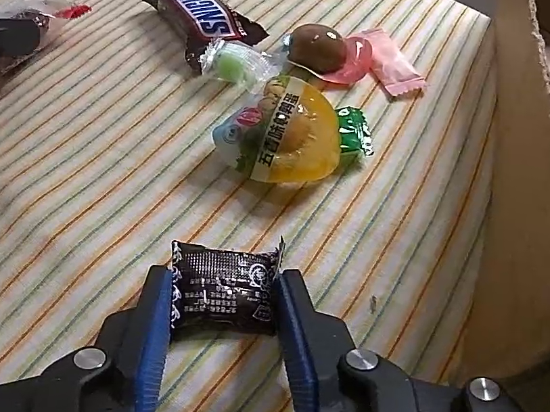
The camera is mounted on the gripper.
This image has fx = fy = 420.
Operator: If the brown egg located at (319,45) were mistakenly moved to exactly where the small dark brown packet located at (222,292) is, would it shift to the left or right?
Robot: Left
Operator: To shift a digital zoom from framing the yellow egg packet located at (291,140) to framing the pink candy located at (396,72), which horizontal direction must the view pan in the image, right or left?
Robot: Right
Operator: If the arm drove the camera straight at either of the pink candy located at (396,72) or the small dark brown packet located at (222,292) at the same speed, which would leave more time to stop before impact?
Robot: The pink candy
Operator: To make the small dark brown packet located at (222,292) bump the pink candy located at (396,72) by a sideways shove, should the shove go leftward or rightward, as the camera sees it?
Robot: Rightward
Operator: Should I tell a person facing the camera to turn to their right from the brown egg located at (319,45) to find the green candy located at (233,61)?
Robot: Yes
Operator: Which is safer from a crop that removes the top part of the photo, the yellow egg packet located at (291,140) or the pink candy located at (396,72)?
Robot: The yellow egg packet
